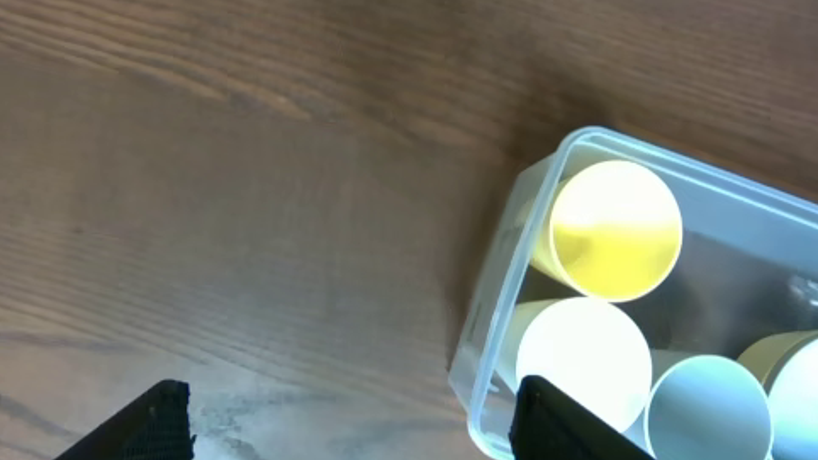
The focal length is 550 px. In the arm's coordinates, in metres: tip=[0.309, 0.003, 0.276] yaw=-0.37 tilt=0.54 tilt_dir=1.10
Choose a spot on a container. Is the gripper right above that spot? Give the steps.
Container: at (764, 238)
Spot straight below the gripper: (311, 293)
Gap right in the image ≈ 0.291 m
Gap up in the image ≈ 0.041 m
Image right, in the arm's axes = (cos(yaw), sin(yaw)) = (cos(-0.37), sin(-0.37)) = (0.932, -0.362)
Image up, in the arm's axes = (-sin(yaw), cos(yaw)) = (0.362, 0.932)
Move = gap right · image right + gap up · image up = 0.291 · (0.932, -0.362) + 0.041 · (0.362, 0.932) = (0.286, -0.067) m
New position = tip + move = (0.309, 0.003) + (0.286, -0.067) = (0.595, -0.064) m
Distance to move = √(0.286² + (-0.067)²) = 0.294 m
Lined up (within 0.02 m)? 0.294 ≥ 0.02, so no
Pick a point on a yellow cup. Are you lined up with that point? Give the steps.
Yellow cup: at (610, 241)
Spot straight below the gripper: (311, 293)
Gap right in the image ≈ 0.175 m
Gap up in the image ≈ 0.037 m
Image right, in the arm's axes = (cos(yaw), sin(yaw)) = (cos(-0.37), sin(-0.37)) = (0.932, -0.362)
Image up, in the arm's axes = (-sin(yaw), cos(yaw)) = (0.362, 0.932)
Move = gap right · image right + gap up · image up = 0.175 · (0.932, -0.362) + 0.037 · (0.362, 0.932) = (0.176, -0.029) m
New position = tip + move = (0.309, 0.003) + (0.176, -0.029) = (0.485, -0.026) m
Distance to move = √(0.176² + (-0.029)²) = 0.178 m
Lined up (within 0.02 m)? 0.178 ≥ 0.02, so no
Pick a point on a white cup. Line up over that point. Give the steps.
White cup: at (703, 428)
Spot straight below the gripper: (311, 293)
Gap right in the image ≈ 0.236 m
Gap up in the image ≈ -0.076 m
Image right, in the arm's axes = (cos(yaw), sin(yaw)) = (cos(-0.37), sin(-0.37)) = (0.932, -0.362)
Image up, in the arm's axes = (-sin(yaw), cos(yaw)) = (0.362, 0.932)
Move = gap right · image right + gap up · image up = 0.236 · (0.932, -0.362) + (-0.076) · (0.362, 0.932) = (0.192, -0.156) m
New position = tip + move = (0.309, 0.003) + (0.192, -0.156) = (0.501, -0.153) m
Distance to move = √(0.192² + (-0.156)²) = 0.247 m
Already lined up (within 0.02 m)? 0.247 ≥ 0.02, so no
